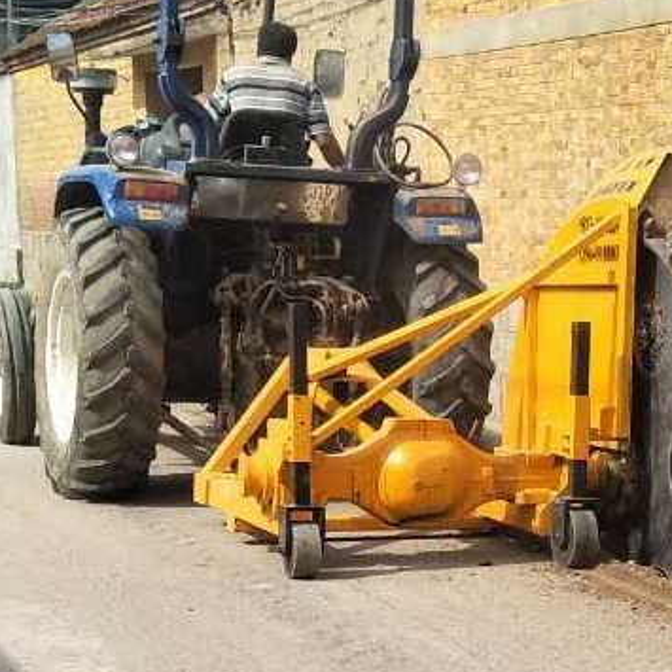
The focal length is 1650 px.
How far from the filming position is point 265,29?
26.6 feet

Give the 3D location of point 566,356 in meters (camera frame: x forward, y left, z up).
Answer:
(6.75, -0.95, -0.09)

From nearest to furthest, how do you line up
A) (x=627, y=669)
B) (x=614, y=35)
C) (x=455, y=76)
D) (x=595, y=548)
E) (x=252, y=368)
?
(x=627, y=669), (x=595, y=548), (x=252, y=368), (x=614, y=35), (x=455, y=76)

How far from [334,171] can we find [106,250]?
1.14m

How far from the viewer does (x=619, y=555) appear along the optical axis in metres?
6.74

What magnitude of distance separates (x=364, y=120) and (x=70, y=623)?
328 centimetres

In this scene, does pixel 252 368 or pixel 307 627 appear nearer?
pixel 307 627

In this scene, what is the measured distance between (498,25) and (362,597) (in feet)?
18.6

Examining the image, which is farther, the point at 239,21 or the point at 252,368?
the point at 239,21

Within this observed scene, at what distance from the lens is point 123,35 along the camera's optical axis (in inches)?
768

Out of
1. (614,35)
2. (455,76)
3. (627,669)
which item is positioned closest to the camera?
(627,669)

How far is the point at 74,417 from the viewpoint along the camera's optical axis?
7.91m

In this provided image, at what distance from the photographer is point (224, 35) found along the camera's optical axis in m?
16.0

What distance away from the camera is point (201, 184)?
7.80 m

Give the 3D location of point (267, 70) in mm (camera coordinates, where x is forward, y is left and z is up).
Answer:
(8018, 330, 1286)

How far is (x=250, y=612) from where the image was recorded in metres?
6.07

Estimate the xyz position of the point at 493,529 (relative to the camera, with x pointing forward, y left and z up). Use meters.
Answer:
(7.38, -0.70, -0.86)

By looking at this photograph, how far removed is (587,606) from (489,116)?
5.66 metres

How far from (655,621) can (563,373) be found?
1.27 meters

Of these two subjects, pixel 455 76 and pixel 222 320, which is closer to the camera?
pixel 222 320

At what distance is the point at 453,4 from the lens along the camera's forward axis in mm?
11572

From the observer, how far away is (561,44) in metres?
10.2

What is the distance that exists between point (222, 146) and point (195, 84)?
10591 millimetres
